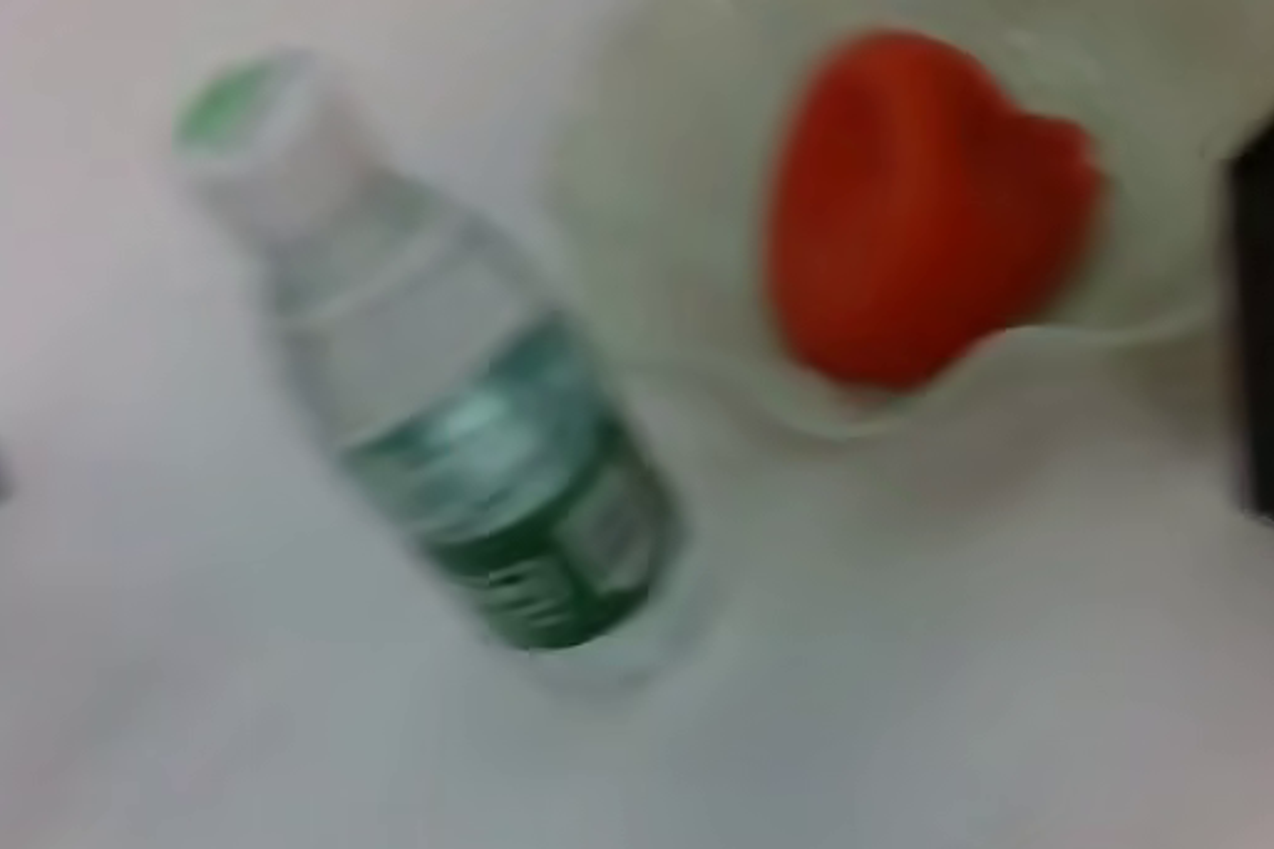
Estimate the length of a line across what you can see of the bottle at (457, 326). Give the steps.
Real size: about 5.9 cm
Endpoints: (312, 423), (537, 273)
Apparent size = sqrt((537 - 312)^2 + (423 - 273)^2) = 270 px
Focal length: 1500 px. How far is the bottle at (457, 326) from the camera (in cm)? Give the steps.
Depth = focal length * real size / apparent size = 1500 * 5.9 / 270 = 32.8 cm
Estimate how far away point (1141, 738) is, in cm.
33.5
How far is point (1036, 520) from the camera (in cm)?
37.1
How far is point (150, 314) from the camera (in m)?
0.538
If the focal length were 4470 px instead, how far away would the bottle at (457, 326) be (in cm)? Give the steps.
Depth = focal length * real size / apparent size = 4470 * 5.9 / 270 = 97.7 cm
